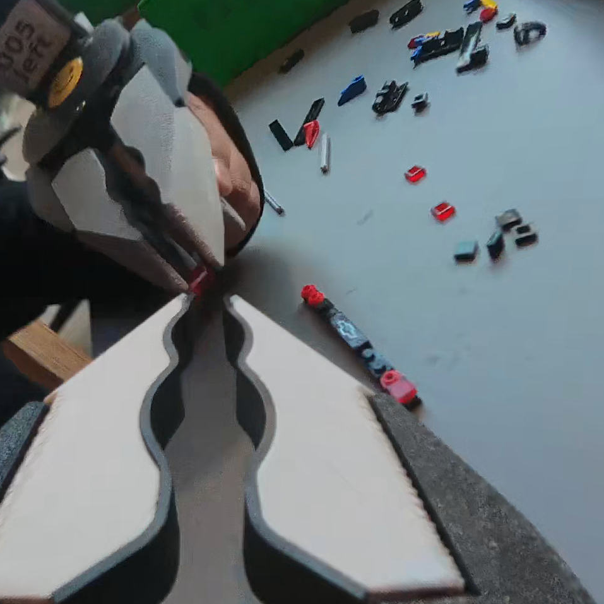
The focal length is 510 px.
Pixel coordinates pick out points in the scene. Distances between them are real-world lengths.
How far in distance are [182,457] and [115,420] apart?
0.497 feet

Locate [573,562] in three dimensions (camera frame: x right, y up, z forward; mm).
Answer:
(70, -71, 145)

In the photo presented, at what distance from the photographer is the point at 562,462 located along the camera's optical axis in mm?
164

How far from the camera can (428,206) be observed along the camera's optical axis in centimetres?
26.9

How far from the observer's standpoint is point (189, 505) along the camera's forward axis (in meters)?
0.204

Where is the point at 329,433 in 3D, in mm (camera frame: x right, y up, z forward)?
(4, -23, 88)

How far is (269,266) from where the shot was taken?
0.964 feet

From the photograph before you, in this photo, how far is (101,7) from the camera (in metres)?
0.666

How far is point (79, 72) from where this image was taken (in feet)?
0.747

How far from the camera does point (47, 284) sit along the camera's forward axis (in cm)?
34.6

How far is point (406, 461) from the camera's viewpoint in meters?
0.084

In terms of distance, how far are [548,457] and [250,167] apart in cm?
19.9

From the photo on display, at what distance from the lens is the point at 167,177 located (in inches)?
6.61

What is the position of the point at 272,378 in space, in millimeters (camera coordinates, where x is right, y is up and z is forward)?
(-7, -16, 101)

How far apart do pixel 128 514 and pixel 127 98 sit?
182 millimetres
